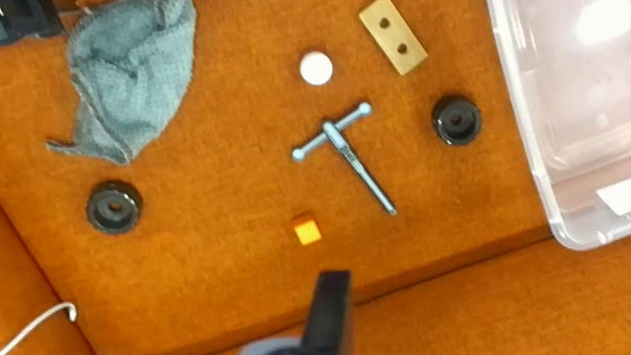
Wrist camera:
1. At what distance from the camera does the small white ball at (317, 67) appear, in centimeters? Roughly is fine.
80 centimeters.
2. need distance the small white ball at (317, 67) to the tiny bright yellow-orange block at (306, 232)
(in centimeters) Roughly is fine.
22 centimeters.
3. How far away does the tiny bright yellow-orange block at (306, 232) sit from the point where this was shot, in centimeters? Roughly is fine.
90 centimeters.
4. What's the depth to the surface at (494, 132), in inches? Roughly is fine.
34 inches.
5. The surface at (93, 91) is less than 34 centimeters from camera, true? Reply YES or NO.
NO.
